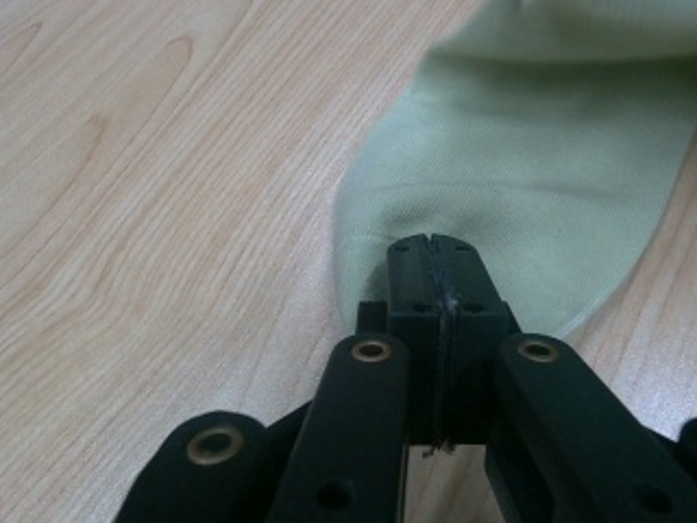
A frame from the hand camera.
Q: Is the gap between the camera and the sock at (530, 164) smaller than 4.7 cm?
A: no
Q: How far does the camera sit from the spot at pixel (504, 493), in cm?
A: about 7.0 cm
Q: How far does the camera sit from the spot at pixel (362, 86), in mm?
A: about 150 mm
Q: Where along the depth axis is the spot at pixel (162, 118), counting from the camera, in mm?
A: about 159 mm
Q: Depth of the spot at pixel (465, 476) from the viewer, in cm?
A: about 9.2 cm
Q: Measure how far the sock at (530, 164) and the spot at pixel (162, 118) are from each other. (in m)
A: about 0.117 m
